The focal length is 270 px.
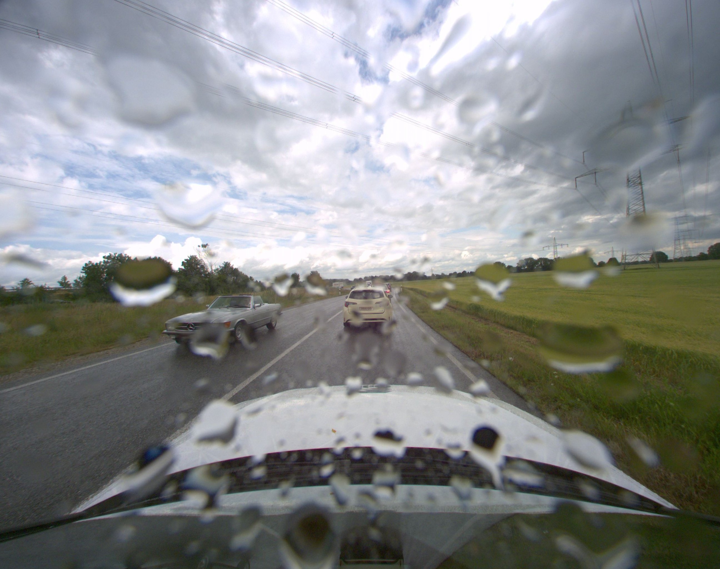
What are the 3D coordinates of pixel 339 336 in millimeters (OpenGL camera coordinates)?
(-814, -1701, -8723)

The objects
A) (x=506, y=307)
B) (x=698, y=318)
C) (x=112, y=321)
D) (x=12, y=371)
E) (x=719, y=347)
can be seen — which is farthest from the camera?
(x=506, y=307)

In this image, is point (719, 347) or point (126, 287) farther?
point (126, 287)

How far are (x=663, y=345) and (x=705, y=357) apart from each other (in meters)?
1.13

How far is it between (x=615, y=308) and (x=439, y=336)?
39.3 ft

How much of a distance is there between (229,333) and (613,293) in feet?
92.9

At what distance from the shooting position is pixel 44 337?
8756mm

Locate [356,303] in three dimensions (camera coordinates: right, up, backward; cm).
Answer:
(-29, -66, -883)

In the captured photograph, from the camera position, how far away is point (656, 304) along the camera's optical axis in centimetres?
1413

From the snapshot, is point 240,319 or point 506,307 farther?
point 506,307

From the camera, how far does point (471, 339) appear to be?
7106mm

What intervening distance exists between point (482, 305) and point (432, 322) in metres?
7.27

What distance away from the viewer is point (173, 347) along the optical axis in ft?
23.1

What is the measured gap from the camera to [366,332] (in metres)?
8.65

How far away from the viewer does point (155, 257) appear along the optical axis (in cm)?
7049

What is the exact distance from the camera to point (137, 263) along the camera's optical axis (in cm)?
6645

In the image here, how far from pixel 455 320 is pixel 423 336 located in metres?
3.32

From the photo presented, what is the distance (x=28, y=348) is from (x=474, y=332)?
12469mm

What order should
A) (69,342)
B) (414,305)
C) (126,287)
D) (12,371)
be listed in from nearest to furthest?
(12,371) → (69,342) → (414,305) → (126,287)

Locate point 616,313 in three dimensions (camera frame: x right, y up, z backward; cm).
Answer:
(1096, -133, -1175)

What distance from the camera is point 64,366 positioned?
5539 mm

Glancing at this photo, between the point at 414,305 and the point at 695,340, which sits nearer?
the point at 695,340

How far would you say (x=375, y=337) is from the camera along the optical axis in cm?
778
